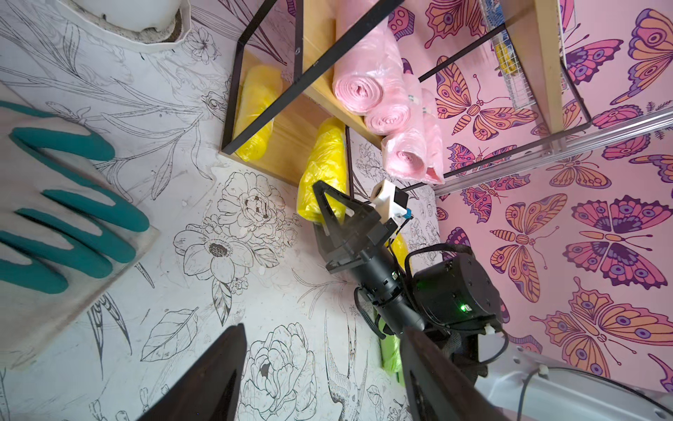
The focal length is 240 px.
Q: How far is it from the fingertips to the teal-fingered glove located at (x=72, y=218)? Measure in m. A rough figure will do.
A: 0.22
